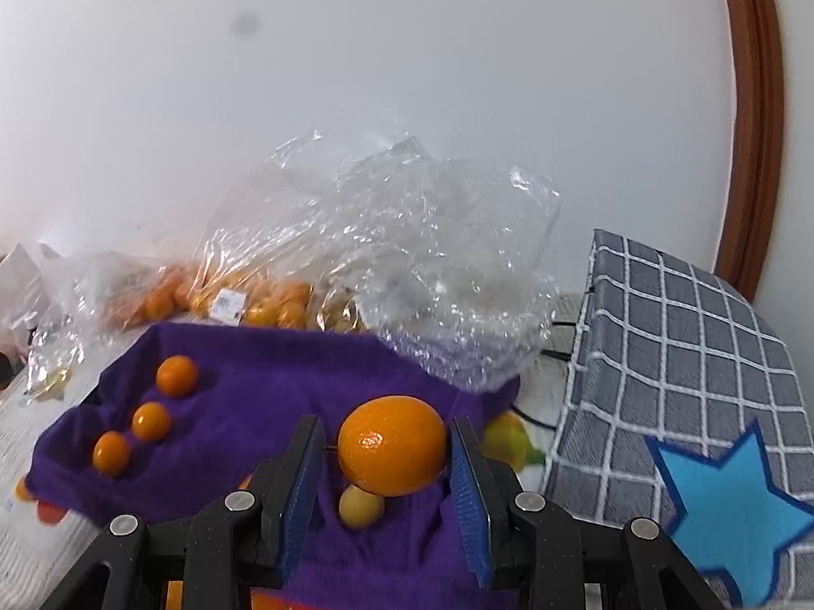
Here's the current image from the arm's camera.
<question>What distance separates the orange seen at (393, 443) from the camera (cm)? No need to be exact.</question>
<answer>10 centimeters.</answer>
<question>Distance between the small yellow fruit seen at (361, 510) and the orange seen at (393, 443) please
Report lengths in cm. No need to be exact.</question>
<answer>14 centimeters.</answer>
<question>With the gripper opened to 6 centimeters, will the orange seen at (393, 443) fit between the fingers? Reply YES or NO.</question>
<answer>YES.</answer>
<question>Need depth of the small yellow fruit seen at (361, 510) from the camera. Report lengths in cm. No need to be exact.</question>
<answer>21 centimeters.</answer>
